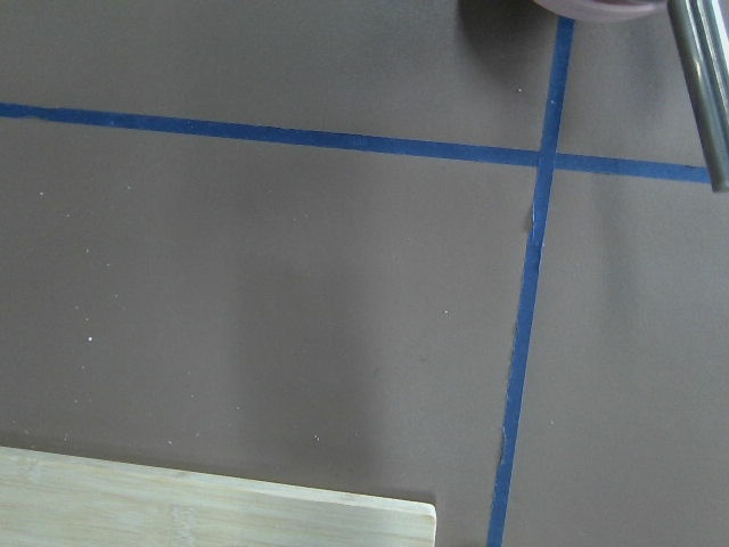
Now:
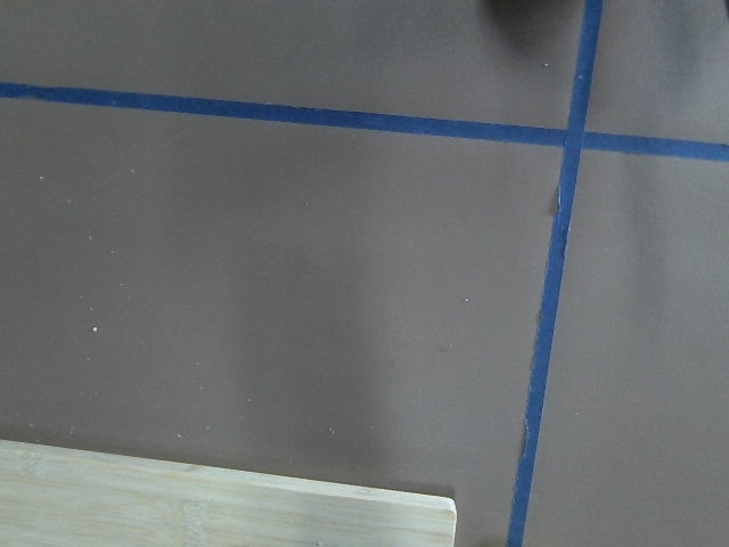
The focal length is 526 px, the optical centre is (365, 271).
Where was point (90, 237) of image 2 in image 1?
[87, 250]
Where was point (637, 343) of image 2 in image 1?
[609, 354]
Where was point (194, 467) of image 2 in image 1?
[183, 473]
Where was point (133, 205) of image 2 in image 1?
[129, 220]
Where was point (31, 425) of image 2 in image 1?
[26, 432]
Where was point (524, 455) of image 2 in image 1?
[502, 462]
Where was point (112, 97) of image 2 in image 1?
[110, 118]
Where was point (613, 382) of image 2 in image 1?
[586, 391]
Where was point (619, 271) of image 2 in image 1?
[590, 285]
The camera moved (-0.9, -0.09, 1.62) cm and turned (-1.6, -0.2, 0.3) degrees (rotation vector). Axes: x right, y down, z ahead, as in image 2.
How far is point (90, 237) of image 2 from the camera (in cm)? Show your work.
Same point in image 1: (87, 250)
Lens distortion: small
Without the rotation = (87, 250) rotated by (1.6, 0.2, -0.3) degrees = (89, 237)
Parallax in x = 89 - 90 = -1 px, too small to triangulate
Depth ≈ 35.3 cm
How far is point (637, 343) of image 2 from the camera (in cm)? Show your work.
Same point in image 1: (609, 354)
Lens distortion: small
Without the rotation = (609, 354) rotated by (1.6, 0.2, -0.3) degrees = (611, 338)
Parallax in x = 611 - 637 = -26 px
Pixels from centre = 611 - 365 = 246 px
Depth = (focal length × move right - pixels from centre × move ahead) / parallax = (526 × (-0.9) - 246 × 1.62) / (-26) = (-473.4 - 398.52) / (-26) = -871.92 / (-26) = 33.5 cm
